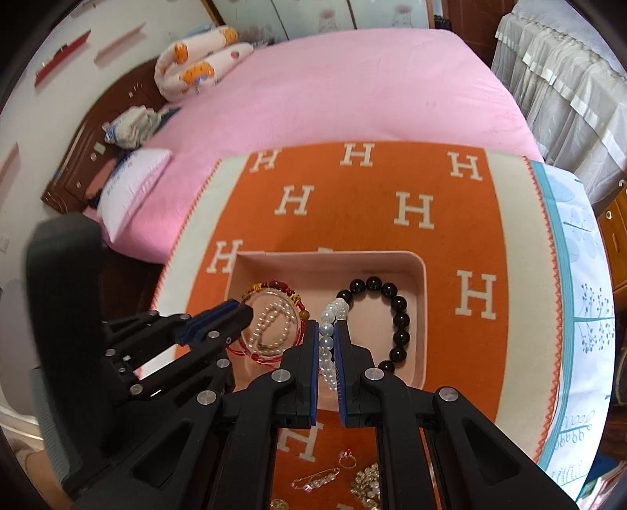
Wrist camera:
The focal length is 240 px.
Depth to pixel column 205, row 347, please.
Approx. 11.5 cm.

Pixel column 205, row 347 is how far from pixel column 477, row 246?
Approx. 28.6 cm.

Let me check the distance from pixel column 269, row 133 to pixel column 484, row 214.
Approx. 66.7 cm.

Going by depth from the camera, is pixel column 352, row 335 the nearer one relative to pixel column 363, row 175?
Yep.

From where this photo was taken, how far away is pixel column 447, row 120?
Approx. 50.6 cm.

